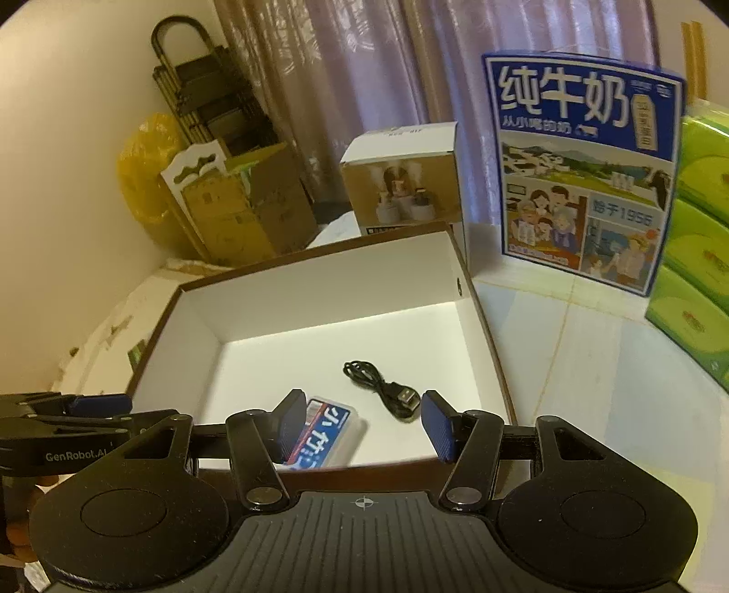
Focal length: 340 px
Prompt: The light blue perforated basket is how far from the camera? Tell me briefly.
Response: I don't see any light blue perforated basket in this image.

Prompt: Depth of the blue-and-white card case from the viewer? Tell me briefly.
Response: Around 0.300 m.

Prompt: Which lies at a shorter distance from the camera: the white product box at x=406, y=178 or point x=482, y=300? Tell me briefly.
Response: The white product box at x=406, y=178 sits closer.

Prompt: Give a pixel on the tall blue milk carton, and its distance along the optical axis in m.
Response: x=579, y=169, 0.295 m

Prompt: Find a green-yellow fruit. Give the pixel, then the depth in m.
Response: No green-yellow fruit in view, so I can't say.

